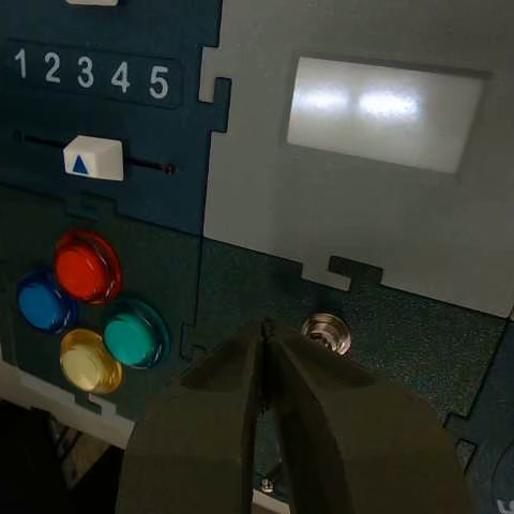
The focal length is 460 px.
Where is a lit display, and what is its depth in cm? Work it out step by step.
Position in the image: (386, 112)
Edges: (291, 94), (470, 127)
Size in the image = √((470 - 291)² + (127 - 94)²) = 182 px
Real size ≈ 5.1 cm
Depth = focal length · real size / size in the image = 460 · 5.1 / 182 = 12.9 cm
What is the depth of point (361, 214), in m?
0.141
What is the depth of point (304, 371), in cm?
9.8
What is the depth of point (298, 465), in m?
0.107
